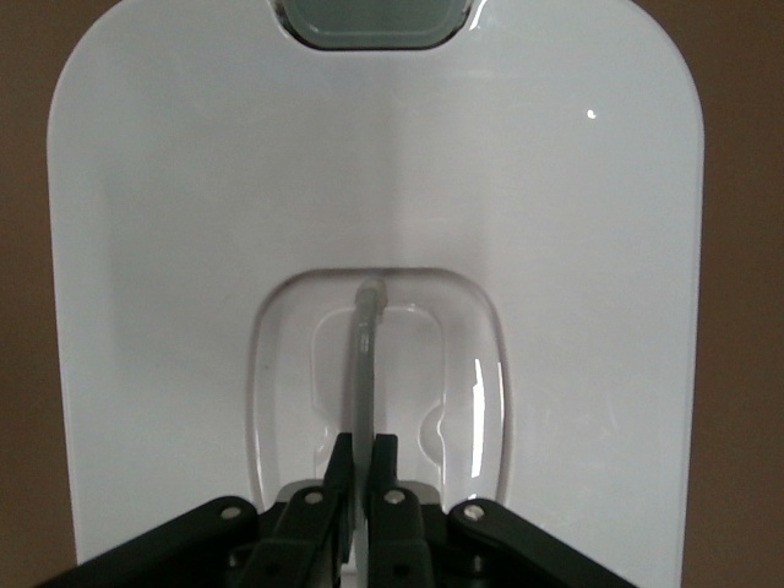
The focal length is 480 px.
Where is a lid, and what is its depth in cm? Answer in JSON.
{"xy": [368, 184], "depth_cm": 16.3}
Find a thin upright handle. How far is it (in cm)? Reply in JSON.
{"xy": [364, 354], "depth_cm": 16.2}
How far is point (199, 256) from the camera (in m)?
0.17
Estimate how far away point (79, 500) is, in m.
0.18
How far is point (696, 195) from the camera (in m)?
0.17
